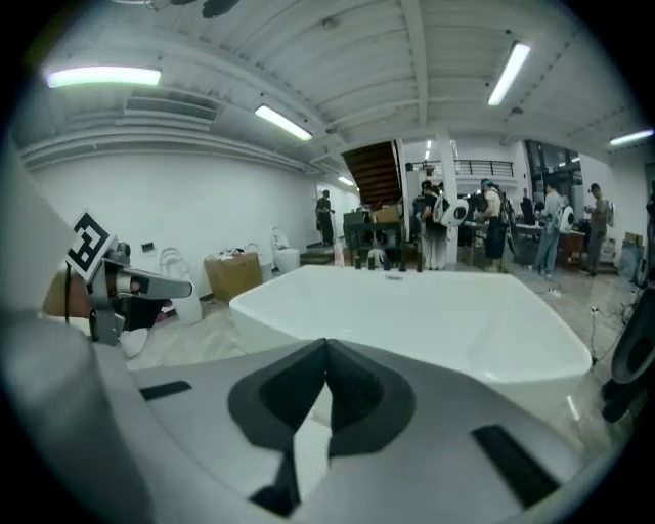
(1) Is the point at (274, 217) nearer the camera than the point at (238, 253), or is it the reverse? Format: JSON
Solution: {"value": "point at (238, 253)"}
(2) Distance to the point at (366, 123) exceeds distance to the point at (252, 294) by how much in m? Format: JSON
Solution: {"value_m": 1.61}
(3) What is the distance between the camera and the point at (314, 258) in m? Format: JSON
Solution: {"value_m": 3.80}
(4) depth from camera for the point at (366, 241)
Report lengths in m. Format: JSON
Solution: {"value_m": 3.51}
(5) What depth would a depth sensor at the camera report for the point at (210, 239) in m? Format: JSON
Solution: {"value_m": 2.25}
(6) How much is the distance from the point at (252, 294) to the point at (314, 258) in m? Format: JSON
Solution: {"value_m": 3.02}
